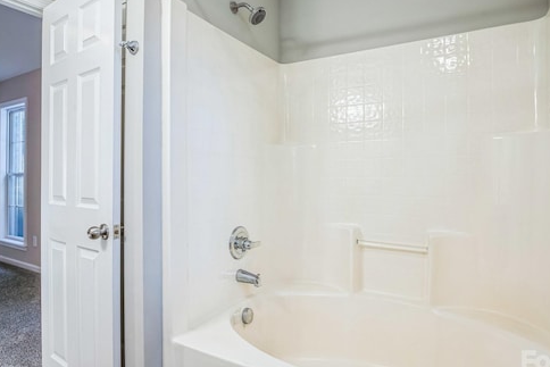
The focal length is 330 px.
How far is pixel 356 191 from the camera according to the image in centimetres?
197

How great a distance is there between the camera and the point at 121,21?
136cm

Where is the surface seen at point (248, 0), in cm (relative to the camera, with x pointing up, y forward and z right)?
(110, 192, -16)

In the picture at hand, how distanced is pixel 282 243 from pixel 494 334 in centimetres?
120

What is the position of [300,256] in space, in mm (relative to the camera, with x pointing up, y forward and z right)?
(-472, 2136, 167)

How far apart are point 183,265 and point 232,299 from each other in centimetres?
41

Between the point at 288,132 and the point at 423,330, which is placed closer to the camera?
the point at 423,330

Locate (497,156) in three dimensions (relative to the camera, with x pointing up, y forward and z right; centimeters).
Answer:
(14, 160, 110)

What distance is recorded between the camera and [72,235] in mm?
1548

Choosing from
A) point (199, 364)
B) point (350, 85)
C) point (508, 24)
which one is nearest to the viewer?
point (199, 364)

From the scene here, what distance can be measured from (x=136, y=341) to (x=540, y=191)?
1912mm

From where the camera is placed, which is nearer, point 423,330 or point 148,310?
point 148,310

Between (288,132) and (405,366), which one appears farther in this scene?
(288,132)

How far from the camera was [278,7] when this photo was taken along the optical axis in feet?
7.23

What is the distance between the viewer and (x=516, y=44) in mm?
1573

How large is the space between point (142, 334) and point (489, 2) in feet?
7.46

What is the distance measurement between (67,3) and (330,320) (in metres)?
2.14

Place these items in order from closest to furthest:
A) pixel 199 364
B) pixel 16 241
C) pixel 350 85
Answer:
pixel 199 364 → pixel 350 85 → pixel 16 241

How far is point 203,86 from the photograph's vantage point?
1.58 m

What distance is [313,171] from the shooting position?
2.10 metres

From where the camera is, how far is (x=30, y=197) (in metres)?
4.10

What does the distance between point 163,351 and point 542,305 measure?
1723 millimetres

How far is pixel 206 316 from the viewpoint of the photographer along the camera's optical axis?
1.58 m
